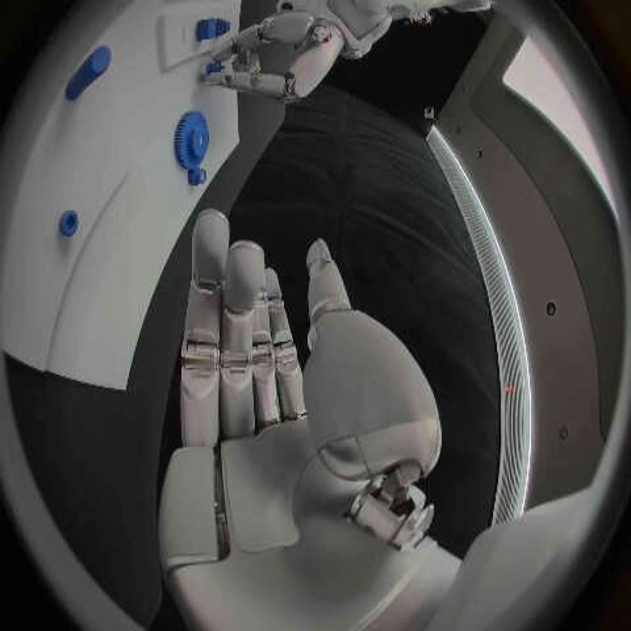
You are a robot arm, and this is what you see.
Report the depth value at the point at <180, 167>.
That's 0.151 m.

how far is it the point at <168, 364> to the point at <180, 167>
About 0.234 m apart.

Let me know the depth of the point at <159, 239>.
Its depth is about 0.155 m.

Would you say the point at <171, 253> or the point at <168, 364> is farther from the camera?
That would be the point at <168, 364>.

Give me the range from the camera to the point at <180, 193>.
It's about 0.169 m away.

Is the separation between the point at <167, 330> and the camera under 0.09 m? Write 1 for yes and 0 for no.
0

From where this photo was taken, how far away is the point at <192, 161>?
The depth is 0.156 m.

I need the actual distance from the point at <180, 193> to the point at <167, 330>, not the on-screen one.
Approximately 0.159 m.

